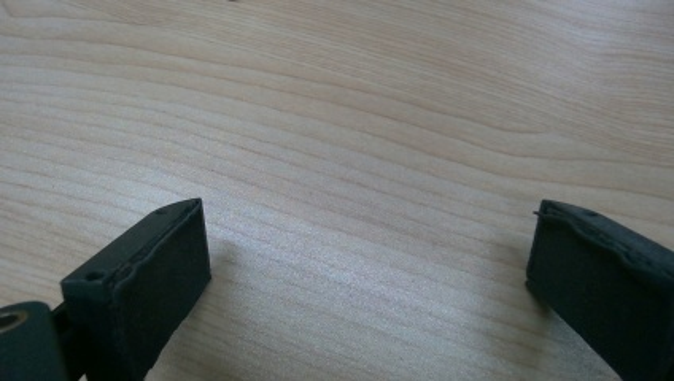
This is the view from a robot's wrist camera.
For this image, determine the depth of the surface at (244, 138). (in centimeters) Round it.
12 centimeters

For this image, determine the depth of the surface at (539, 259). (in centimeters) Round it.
8 centimeters

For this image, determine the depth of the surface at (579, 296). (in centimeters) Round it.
7 centimeters

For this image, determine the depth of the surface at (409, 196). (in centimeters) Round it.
11 centimeters

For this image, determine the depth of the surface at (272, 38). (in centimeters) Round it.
14 centimeters

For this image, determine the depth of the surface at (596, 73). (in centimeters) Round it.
13 centimeters

